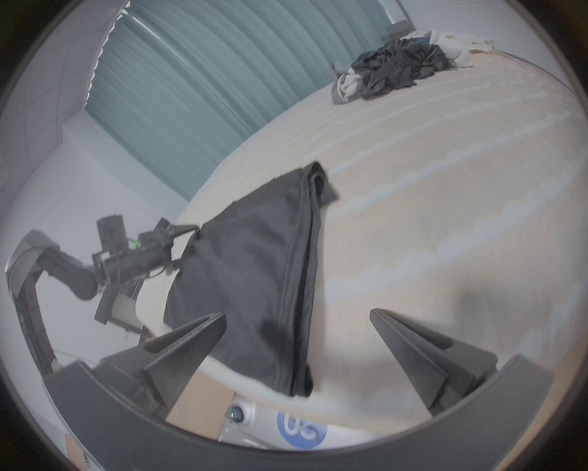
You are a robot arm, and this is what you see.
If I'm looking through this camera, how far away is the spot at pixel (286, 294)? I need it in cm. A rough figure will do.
12
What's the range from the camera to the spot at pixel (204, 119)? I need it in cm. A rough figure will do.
132
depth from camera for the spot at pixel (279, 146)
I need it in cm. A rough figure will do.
42
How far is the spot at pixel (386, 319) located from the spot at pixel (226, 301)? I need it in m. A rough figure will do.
0.15
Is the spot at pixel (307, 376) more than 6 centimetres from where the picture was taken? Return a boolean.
true
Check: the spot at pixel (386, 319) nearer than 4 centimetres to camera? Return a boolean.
false
